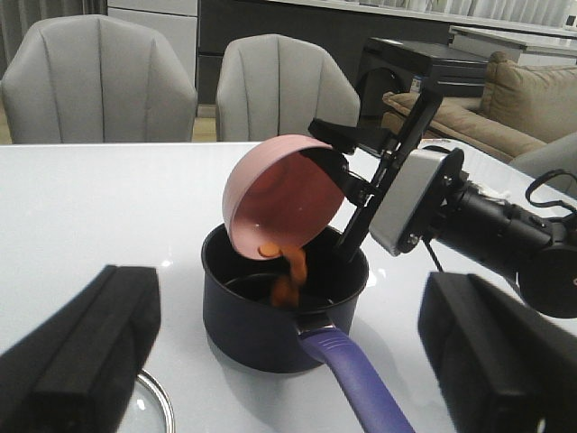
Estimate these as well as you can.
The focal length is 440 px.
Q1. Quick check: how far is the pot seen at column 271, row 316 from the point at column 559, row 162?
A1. Approximately 0.891 m

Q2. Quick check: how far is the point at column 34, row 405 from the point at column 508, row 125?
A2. Approximately 2.011 m

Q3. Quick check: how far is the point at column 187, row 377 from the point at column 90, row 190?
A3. Approximately 0.398 m

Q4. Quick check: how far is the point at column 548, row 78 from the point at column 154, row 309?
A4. Approximately 2.098 m

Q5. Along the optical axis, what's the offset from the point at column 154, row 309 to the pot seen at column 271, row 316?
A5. Approximately 0.272 m

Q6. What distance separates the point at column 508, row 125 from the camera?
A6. Approximately 1.820 m

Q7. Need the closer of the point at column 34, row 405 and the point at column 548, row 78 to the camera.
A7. The point at column 34, row 405

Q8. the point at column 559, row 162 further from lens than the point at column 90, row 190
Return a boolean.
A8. True

